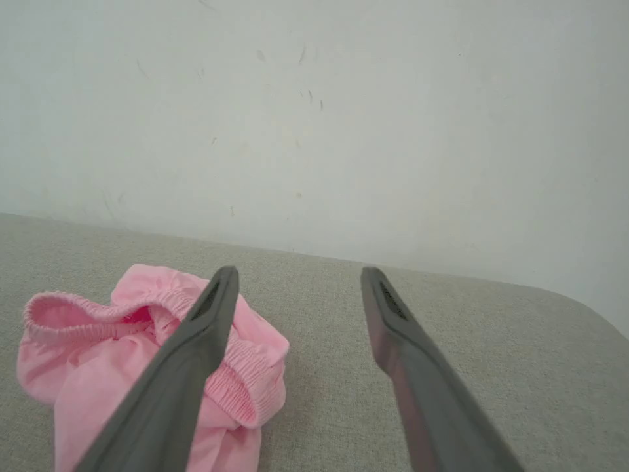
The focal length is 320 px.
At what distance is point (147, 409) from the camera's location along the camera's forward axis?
0.06 metres

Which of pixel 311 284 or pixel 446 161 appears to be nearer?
pixel 311 284

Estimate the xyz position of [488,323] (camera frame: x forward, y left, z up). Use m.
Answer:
(0.342, -0.187, -0.094)

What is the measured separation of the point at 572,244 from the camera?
54.0 cm

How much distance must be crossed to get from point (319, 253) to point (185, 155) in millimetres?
300

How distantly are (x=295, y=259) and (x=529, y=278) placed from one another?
0.43m

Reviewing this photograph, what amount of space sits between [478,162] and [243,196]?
1.296 feet

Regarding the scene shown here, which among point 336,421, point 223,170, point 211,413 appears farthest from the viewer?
point 223,170

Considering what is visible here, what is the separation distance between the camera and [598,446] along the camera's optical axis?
0.21m

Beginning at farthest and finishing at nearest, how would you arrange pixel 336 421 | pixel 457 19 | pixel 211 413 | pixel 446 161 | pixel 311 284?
pixel 446 161
pixel 457 19
pixel 311 284
pixel 336 421
pixel 211 413

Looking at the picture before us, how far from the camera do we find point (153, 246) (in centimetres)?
43.3

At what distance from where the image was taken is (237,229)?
620 mm

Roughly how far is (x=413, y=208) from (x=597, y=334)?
29.7 cm

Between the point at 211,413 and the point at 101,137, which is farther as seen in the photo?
the point at 101,137

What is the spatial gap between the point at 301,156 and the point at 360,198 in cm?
12.3

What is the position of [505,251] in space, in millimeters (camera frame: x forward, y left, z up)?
(561, -330, -27)

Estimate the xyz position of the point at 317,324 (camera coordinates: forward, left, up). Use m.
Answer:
(0.304, -0.003, -0.086)

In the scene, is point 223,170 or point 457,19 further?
point 223,170

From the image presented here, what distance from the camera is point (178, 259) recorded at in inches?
15.70

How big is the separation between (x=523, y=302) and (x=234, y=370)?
37.5cm

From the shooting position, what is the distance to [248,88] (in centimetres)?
51.6

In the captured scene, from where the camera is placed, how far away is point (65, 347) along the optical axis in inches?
7.46

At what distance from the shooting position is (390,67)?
1.571 feet
